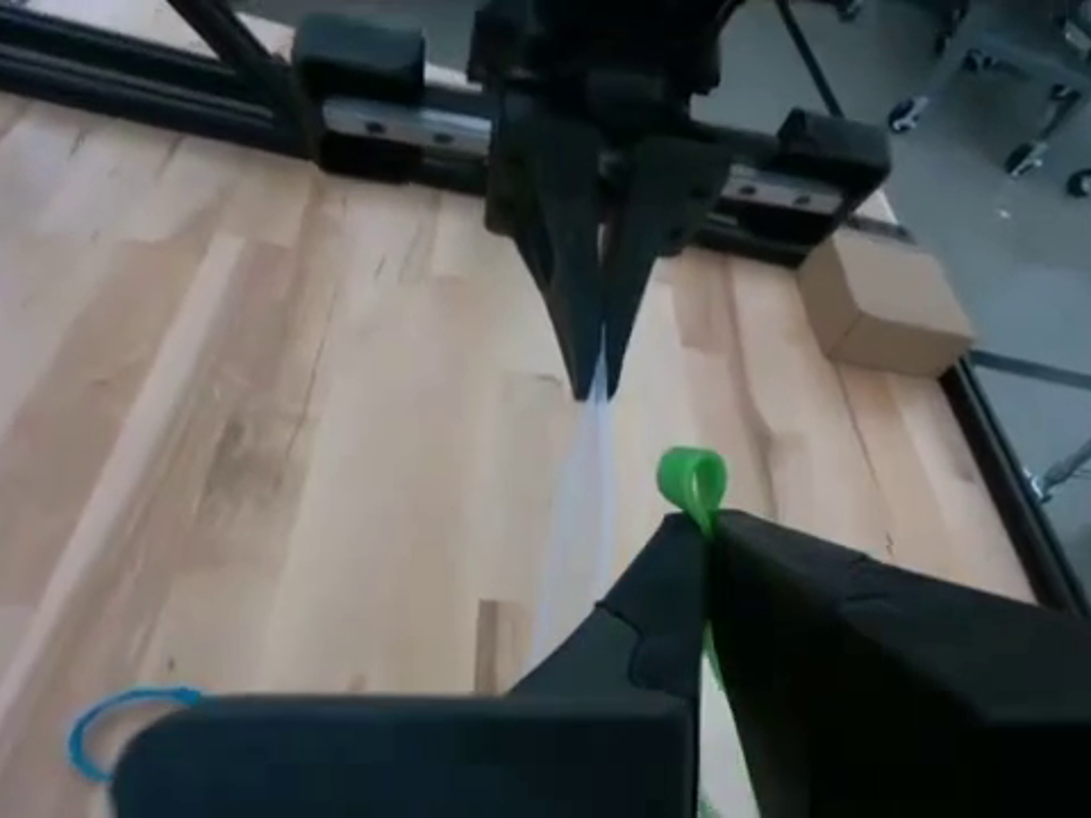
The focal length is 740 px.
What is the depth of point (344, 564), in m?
0.348
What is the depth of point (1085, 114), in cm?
341.7
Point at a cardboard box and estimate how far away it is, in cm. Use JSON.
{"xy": [887, 316], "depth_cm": 54.4}
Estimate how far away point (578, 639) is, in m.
0.068
